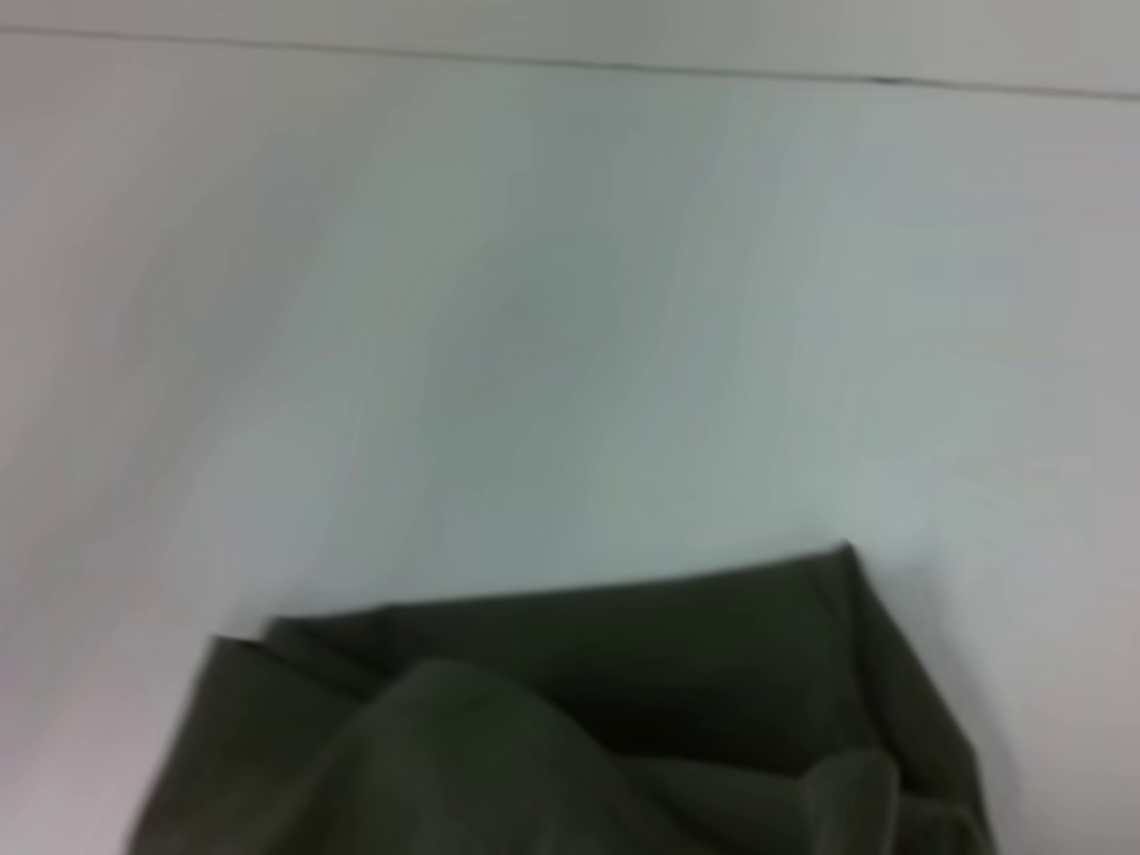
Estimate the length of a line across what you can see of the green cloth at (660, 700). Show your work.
True span ~ 23.6 cm
Edge pixels: (193, 700), (941, 700)
Span in pixels = 941 - 193 = 748 px
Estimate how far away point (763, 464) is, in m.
0.355
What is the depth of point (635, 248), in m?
0.410
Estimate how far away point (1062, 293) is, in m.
0.349
